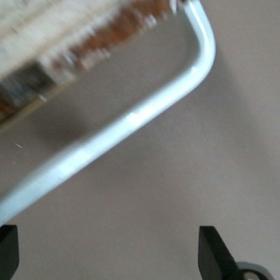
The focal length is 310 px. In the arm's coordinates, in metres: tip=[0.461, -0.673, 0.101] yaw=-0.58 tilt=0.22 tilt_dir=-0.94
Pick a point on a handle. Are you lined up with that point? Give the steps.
Handle: at (132, 121)
Going straight down, the gripper lands at: (89, 180)
Error right in the image ≈ 0.006 m
Error up in the image ≈ 0.072 m
Image right, in the arm's axes = (cos(yaw), sin(yaw)) = (cos(-0.58), sin(-0.58)) = (0.836, -0.548)
Image up, in the arm's axes = (-sin(yaw), cos(yaw)) = (0.548, 0.836)
Move = error right × image right + error up × image up = 0.006 × (0.836, -0.548) + 0.072 × (0.548, 0.836) = (0.044, 0.057) m
New position = tip + move = (0.461, -0.673) + (0.044, 0.057) = (0.505, -0.616) m
Length of the move = √(0.044² + 0.057²) = 0.072 m
Lined up (within 0.02 m)? 0.072 ≥ 0.02, so no
